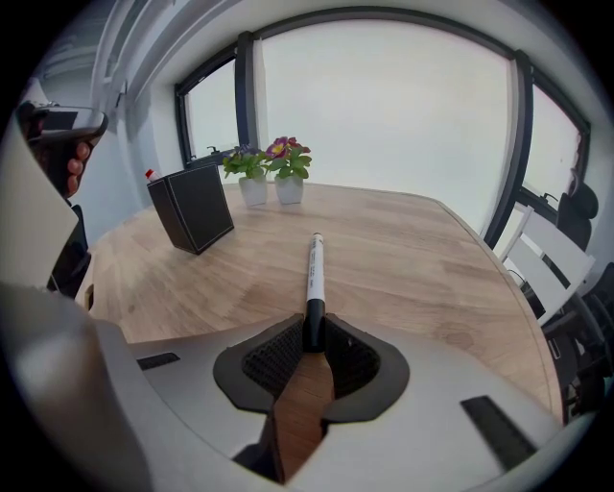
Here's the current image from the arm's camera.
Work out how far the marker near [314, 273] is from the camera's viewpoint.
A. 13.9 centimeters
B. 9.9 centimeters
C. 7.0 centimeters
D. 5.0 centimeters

A.

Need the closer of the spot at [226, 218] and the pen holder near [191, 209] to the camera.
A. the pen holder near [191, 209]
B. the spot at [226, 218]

A.

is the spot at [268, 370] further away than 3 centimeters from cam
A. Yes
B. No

A.

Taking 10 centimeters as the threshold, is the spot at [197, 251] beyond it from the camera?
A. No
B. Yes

B.

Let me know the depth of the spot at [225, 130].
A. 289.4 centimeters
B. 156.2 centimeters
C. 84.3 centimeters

C.

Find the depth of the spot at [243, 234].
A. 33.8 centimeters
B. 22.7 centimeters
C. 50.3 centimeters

B.

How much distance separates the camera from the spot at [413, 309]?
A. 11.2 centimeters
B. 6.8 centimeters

A.

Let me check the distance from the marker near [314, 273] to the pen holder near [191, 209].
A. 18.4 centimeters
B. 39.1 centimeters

A.

